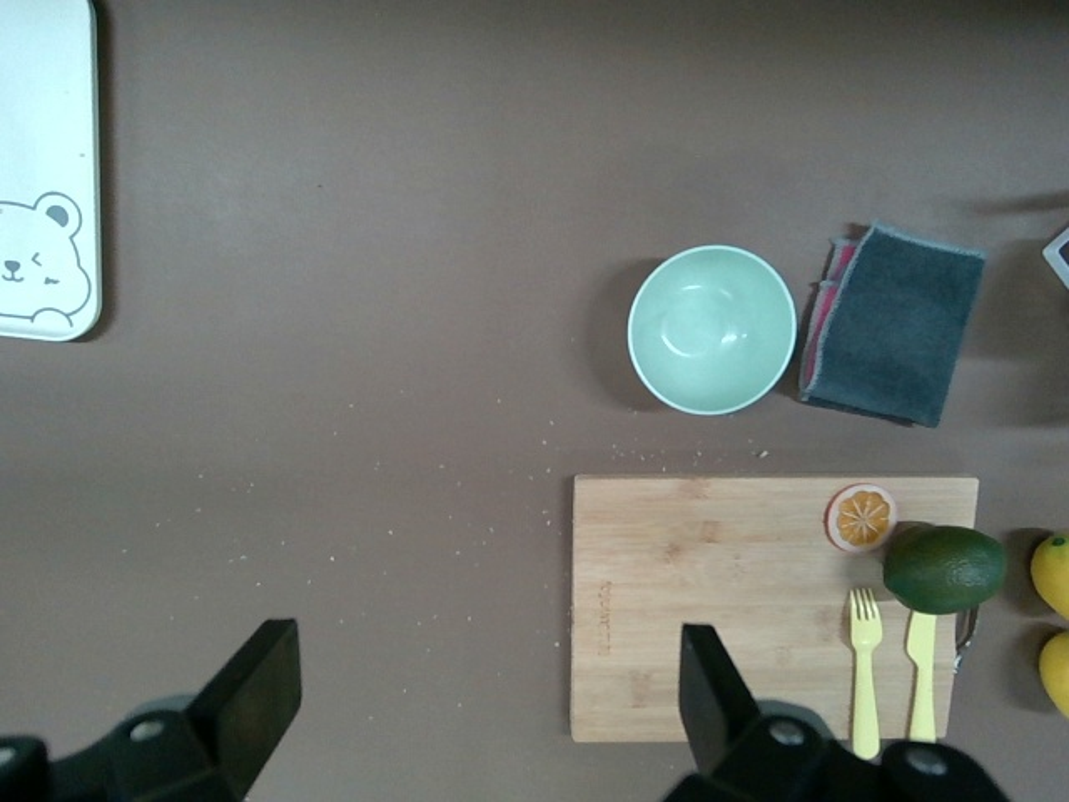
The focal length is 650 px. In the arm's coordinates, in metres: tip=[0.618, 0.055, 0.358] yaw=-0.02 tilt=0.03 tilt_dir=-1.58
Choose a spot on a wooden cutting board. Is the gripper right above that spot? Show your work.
Wooden cutting board: at (732, 555)
Going straight down, the gripper lands at: (520, 412)
Offset right in the image ≈ 0.171 m
Offset up in the image ≈ -0.119 m
Image right, in the arm's axes = (cos(yaw), sin(yaw)) = (cos(-0.02), sin(-0.02)) = (1.000, -0.020)
Image up, in the arm's axes = (-sin(yaw), cos(yaw)) = (0.020, 1.000)
Move = offset right · image right + offset up · image up = 0.171 · (1.000, -0.020) + (-0.119) · (0.020, 1.000) = (0.169, -0.122) m
Goal = tip + move = (0.618, 0.055) + (0.169, -0.122) = (0.787, -0.067) m
Length of the move = √(0.169² + (-0.122)²) = 0.208 m
Lined up (within 0.02 m)? 0.208 ≥ 0.02, so no
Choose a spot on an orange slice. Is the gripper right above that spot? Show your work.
Orange slice: at (862, 513)
Going straight down, the gripper lands at: (520, 412)
Offset right in the image ≈ 0.275 m
Offset up in the image ≈ -0.084 m
Image right, in the arm's axes = (cos(yaw), sin(yaw)) = (cos(-0.02), sin(-0.02)) = (1.000, -0.020)
Image up, in the arm's axes = (-sin(yaw), cos(yaw)) = (0.020, 1.000)
Move = offset right · image right + offset up · image up = 0.275 · (1.000, -0.020) + (-0.084) · (0.020, 1.000) = (0.273, -0.090) m
Goal = tip + move = (0.618, 0.055) + (0.273, -0.090) = (0.891, -0.035) m
Length of the move = √(0.273² + (-0.090)²) = 0.287 m
Lined up (within 0.02 m)? 0.287 ≥ 0.02, so no
